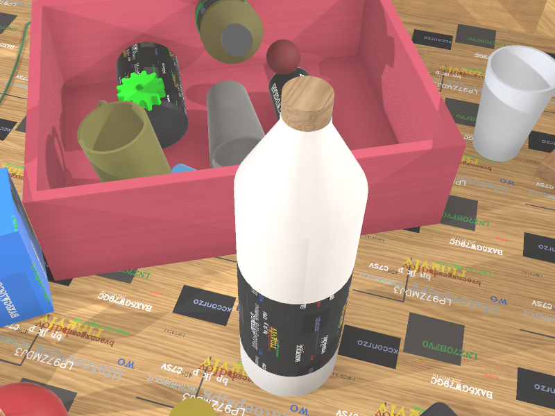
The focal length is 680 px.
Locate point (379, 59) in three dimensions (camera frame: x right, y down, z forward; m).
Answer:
(0.122, -0.177, 0.811)

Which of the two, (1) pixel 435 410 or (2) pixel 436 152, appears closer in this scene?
(1) pixel 435 410

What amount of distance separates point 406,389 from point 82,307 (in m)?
0.312

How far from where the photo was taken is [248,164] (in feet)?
1.413

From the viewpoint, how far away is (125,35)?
80.6 cm

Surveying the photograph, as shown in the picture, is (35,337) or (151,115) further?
(151,115)

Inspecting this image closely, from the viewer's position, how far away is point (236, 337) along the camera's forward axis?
63.2 cm

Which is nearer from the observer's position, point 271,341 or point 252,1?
point 271,341

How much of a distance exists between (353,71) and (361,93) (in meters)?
0.042

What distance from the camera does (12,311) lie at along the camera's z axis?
2.037 feet

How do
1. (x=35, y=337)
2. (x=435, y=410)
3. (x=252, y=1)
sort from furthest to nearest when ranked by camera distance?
(x=252, y=1)
(x=35, y=337)
(x=435, y=410)

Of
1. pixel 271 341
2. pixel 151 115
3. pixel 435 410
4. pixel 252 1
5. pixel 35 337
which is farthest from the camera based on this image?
pixel 252 1

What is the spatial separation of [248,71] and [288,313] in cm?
46.3

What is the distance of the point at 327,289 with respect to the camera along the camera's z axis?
1.544ft

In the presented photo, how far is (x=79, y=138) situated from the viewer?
0.628 meters

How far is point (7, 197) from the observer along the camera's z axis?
56.8 cm

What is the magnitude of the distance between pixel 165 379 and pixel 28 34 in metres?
0.550

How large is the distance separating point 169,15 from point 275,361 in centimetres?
44.7

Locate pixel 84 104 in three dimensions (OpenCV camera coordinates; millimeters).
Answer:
(-235, -126, 825)

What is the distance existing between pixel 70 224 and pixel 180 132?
0.198m

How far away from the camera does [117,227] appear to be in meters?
0.623

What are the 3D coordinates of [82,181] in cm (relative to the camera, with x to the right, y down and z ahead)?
(-21.5, -2.9, 74.6)

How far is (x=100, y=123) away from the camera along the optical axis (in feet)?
2.166
